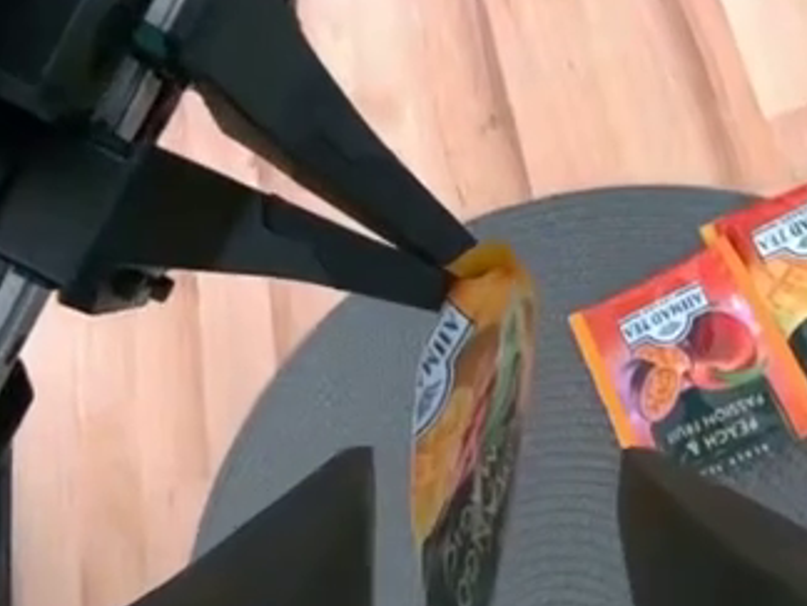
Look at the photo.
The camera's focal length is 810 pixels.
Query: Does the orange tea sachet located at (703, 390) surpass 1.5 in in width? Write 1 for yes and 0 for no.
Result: 1
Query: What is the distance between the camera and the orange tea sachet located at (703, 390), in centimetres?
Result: 27.8 cm
